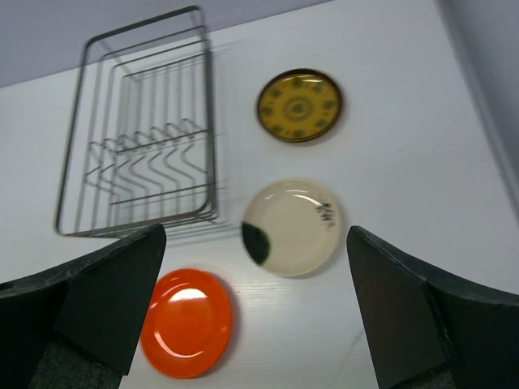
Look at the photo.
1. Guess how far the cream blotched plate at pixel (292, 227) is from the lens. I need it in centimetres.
49.6
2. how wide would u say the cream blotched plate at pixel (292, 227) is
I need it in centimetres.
15.5
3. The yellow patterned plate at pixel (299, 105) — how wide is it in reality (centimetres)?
14.7
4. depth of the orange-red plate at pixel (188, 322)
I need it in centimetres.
47.9
